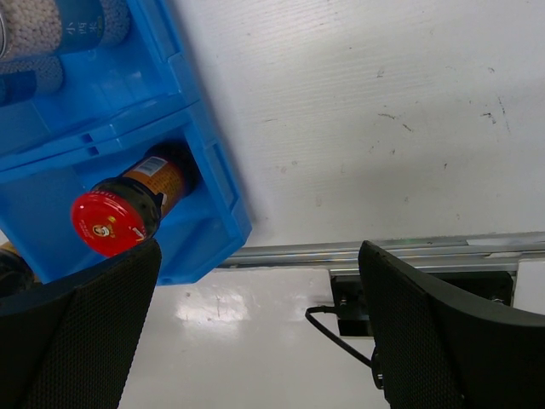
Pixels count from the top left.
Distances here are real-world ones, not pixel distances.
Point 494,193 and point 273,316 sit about 0.314 meters from each other.
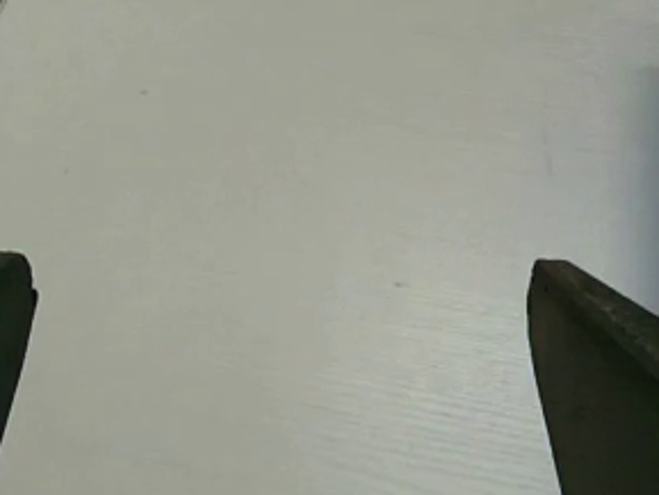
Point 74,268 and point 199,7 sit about 0.190 meters from each other.
